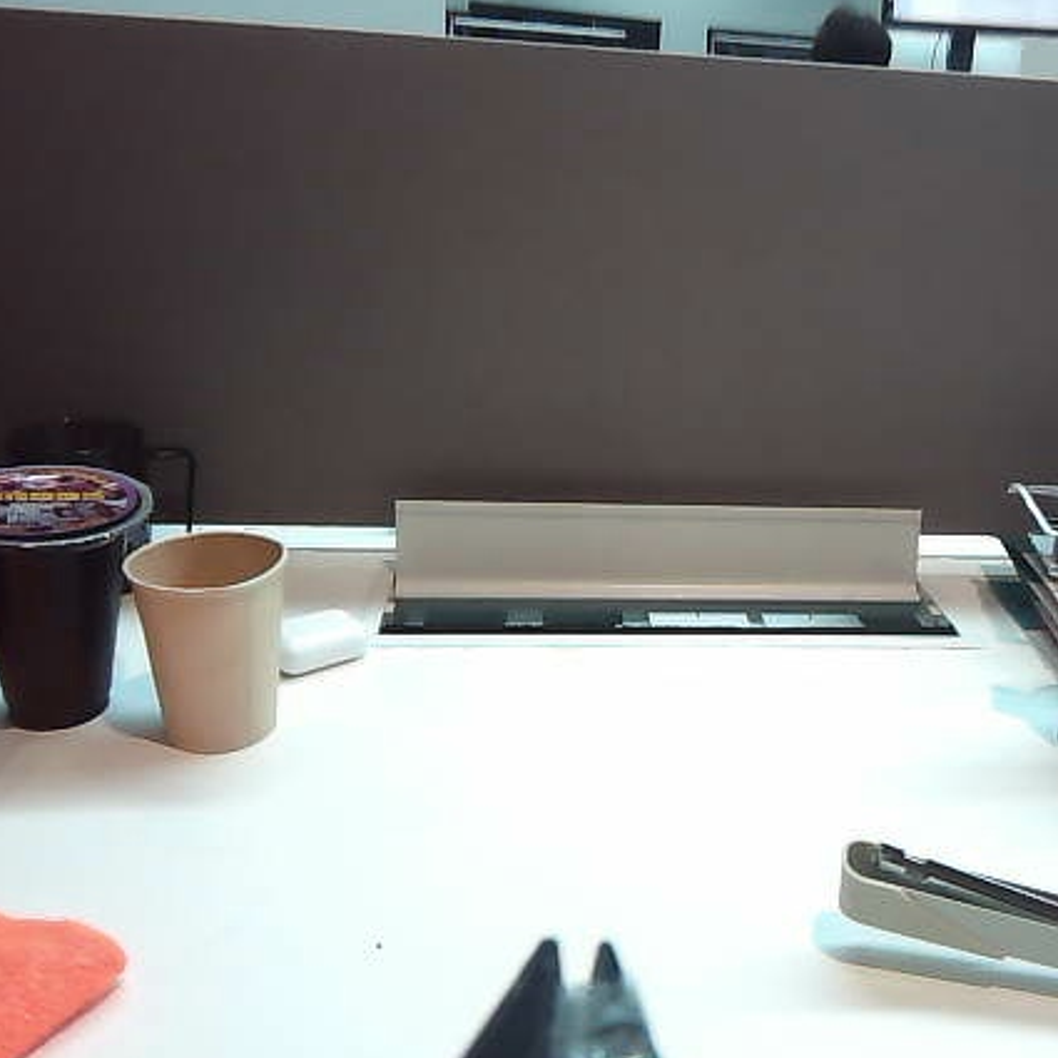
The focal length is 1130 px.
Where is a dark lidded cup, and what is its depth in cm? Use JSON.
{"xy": [43, 591], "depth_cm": 52.6}
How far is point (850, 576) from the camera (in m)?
0.809
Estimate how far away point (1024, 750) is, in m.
0.606
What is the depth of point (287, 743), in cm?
57.1
